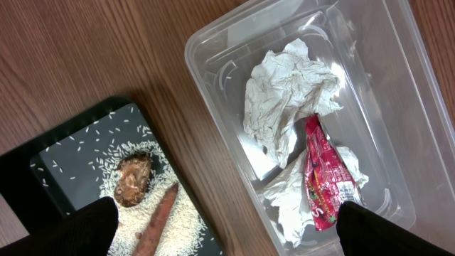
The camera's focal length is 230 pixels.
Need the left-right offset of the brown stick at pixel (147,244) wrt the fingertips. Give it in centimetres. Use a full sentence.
Measured sideways from the fingers, the position of the brown stick at pixel (147,244) is 10.0 centimetres to the left.

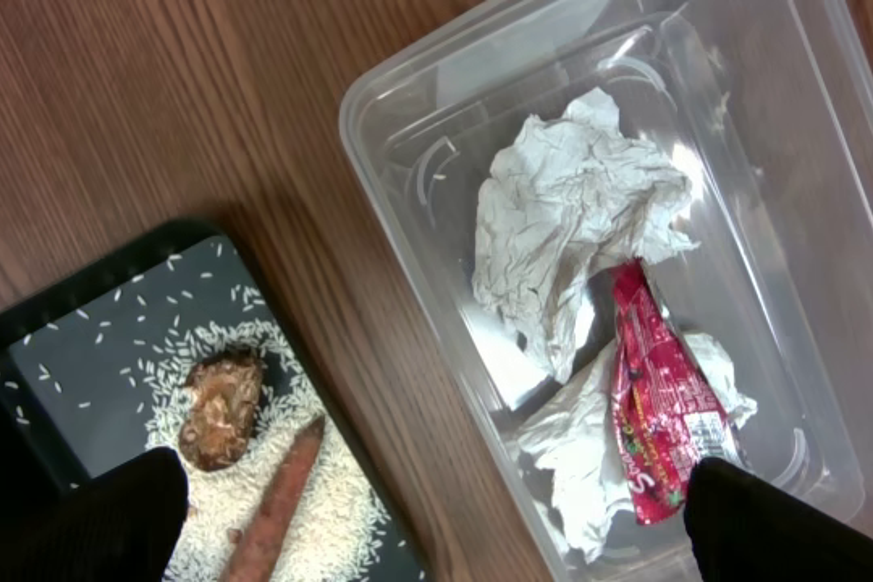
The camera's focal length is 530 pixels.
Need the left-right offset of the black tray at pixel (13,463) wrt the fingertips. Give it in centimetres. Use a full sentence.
Measured sideways from the fingers, the position of the black tray at pixel (13,463) is 24.2 centimetres to the left.

